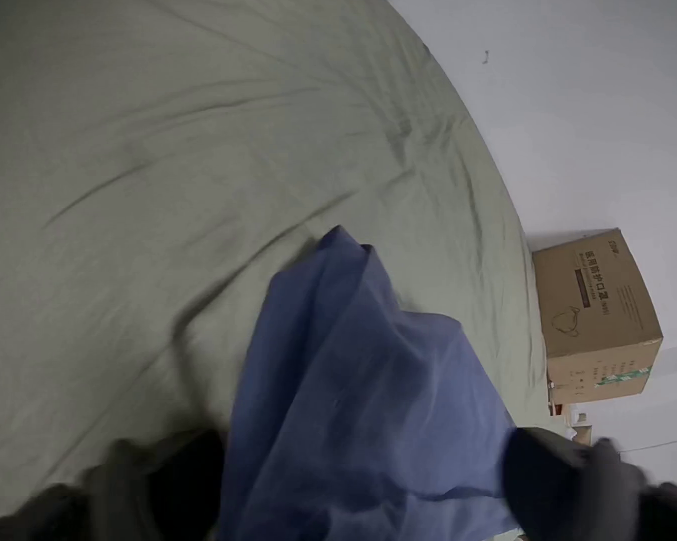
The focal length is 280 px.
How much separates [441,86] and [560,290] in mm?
939

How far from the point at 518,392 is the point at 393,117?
16.75 inches

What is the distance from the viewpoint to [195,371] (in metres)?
0.08

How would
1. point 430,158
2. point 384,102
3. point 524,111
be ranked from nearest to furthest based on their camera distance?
1. point 384,102
2. point 430,158
3. point 524,111

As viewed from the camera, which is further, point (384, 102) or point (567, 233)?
point (567, 233)

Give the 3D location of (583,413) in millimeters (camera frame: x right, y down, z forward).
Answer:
(2116, 1190, 1622)

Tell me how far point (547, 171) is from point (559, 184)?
85 millimetres

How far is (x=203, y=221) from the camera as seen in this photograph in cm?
9.2

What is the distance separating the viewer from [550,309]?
3.064 feet

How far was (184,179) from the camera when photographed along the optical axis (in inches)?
3.57

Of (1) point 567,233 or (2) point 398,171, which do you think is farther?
(1) point 567,233

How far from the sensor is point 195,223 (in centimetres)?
9.0

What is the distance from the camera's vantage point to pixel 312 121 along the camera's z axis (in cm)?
15.7

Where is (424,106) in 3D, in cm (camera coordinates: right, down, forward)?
(11.8, -24.4, 36.5)

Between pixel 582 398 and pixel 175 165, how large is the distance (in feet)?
5.14

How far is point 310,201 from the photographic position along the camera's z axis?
0.446 ft

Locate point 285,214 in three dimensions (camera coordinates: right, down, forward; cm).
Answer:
(-2.3, -2.4, 12.2)

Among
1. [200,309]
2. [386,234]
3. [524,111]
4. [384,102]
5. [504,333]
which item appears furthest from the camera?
[524,111]

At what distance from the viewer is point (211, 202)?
0.10 meters

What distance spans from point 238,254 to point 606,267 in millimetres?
1376

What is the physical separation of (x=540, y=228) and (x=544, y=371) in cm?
71.5

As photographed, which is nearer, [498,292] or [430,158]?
[430,158]

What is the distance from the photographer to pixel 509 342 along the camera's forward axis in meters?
0.36
